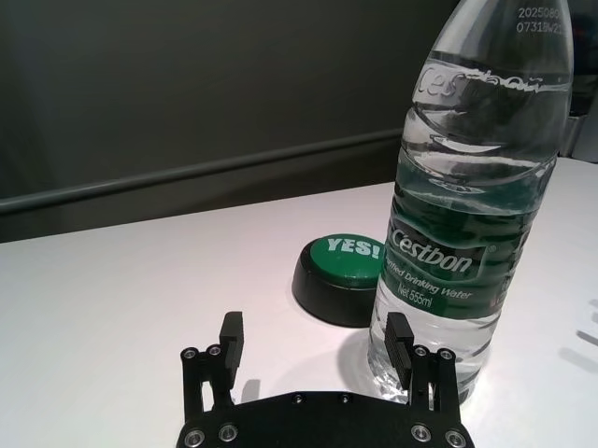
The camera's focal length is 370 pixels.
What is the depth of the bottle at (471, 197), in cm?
14.6
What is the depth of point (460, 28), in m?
0.129
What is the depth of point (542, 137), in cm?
12.9
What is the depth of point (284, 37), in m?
0.641
